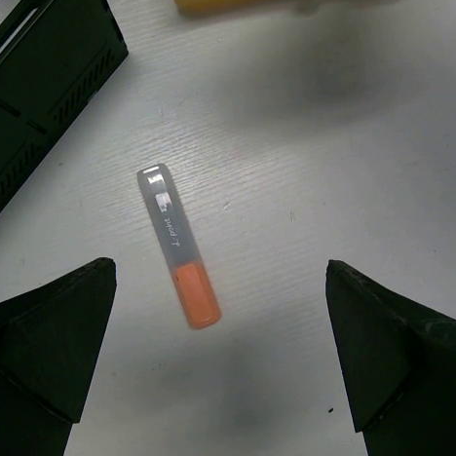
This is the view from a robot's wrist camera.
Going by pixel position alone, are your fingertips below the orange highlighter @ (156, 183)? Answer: Yes.
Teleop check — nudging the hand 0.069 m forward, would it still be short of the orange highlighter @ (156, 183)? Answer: yes
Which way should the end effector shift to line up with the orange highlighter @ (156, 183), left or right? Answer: Hmm, left.
